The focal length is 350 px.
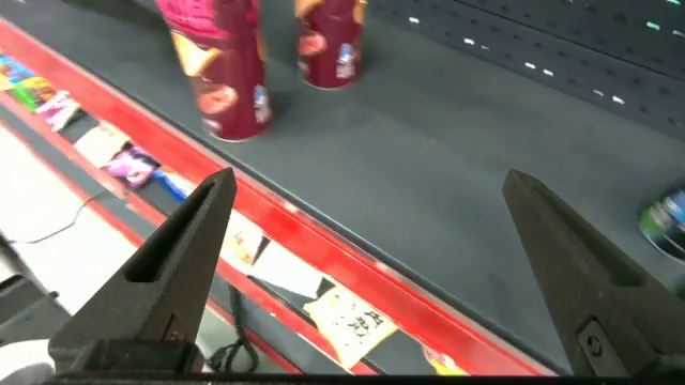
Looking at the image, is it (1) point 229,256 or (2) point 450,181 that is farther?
(1) point 229,256

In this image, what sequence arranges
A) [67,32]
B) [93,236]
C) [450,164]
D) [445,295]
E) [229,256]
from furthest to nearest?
[93,236] → [229,256] → [67,32] → [450,164] → [445,295]

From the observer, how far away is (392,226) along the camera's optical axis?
10.90 inches

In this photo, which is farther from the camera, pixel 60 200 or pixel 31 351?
pixel 60 200

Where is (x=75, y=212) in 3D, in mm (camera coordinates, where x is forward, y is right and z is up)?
(1275, -959, -60)

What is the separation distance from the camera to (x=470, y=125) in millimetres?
351

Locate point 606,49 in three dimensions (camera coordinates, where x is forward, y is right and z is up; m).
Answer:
(0.345, 0.266, 0.146)

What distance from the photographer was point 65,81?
39.5 cm

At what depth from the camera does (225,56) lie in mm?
248

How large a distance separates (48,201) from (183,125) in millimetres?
1341

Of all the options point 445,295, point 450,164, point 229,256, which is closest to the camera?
point 445,295

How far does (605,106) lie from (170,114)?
0.456 meters

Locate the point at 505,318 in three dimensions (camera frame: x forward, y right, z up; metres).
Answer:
(0.238, 0.113, -0.084)

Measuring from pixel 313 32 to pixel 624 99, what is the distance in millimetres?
329

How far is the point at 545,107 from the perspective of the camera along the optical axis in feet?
1.230

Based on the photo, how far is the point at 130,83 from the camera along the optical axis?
0.366 meters

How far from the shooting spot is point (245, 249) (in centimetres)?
69.9

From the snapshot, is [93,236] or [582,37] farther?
[93,236]

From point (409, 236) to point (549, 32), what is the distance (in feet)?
0.910

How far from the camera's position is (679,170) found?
0.330m

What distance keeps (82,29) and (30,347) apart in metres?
0.368

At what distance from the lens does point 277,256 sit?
2.244ft

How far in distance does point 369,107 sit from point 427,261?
173mm
